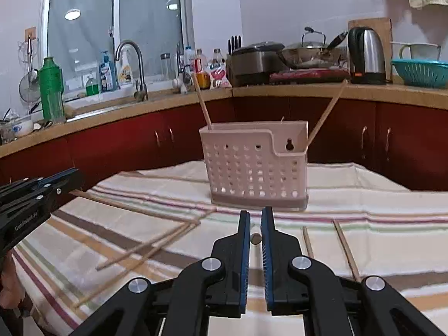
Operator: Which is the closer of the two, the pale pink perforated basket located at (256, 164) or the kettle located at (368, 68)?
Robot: the pale pink perforated basket
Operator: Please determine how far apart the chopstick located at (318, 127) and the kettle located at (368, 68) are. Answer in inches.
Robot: about 23.0 inches
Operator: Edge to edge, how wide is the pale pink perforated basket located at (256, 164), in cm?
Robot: about 18.0 centimetres
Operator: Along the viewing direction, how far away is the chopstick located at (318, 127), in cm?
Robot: about 35.4 centimetres
